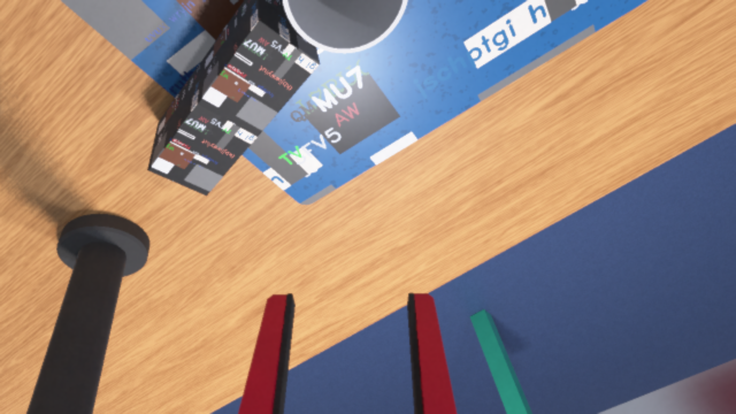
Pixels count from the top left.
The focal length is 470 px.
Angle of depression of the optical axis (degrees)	44
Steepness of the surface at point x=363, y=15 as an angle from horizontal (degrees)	89
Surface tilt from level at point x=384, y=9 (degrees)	90
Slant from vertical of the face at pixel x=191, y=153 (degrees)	90
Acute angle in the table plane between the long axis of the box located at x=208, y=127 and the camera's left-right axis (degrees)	47
